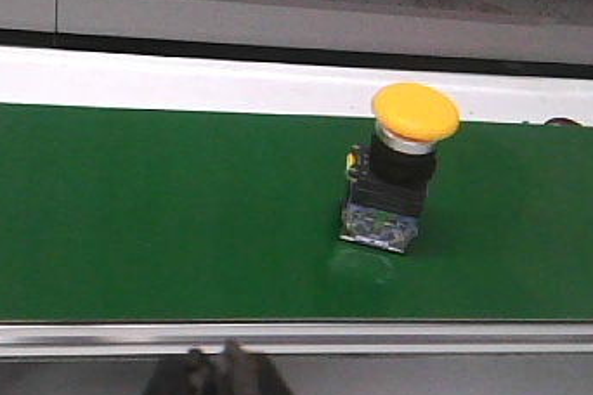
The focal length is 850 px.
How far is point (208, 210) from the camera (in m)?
0.411
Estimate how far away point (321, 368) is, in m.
0.441
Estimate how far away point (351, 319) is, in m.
0.373
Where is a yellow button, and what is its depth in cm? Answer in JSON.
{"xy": [411, 110], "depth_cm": 37.5}
